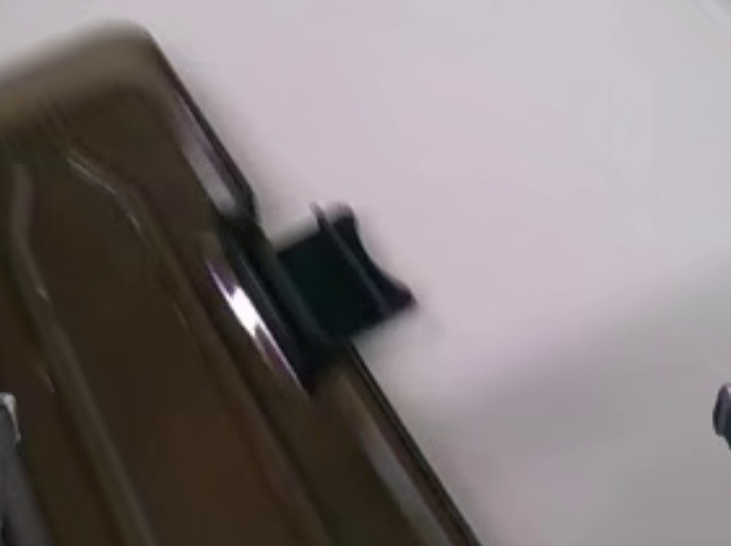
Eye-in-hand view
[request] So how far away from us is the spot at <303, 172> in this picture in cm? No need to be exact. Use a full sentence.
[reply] The depth of the spot at <303, 172> is 27 centimeters.
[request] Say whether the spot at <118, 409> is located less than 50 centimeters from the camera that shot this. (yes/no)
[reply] Yes.
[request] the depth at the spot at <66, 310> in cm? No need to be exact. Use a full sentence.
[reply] Measured from the camera, the spot at <66, 310> is 23 centimeters away.
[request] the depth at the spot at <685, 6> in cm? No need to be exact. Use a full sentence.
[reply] The z-distance from the camera to the spot at <685, 6> is 30 centimeters.
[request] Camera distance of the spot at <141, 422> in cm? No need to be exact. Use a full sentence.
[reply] From the lens, the spot at <141, 422> is about 21 centimeters away.
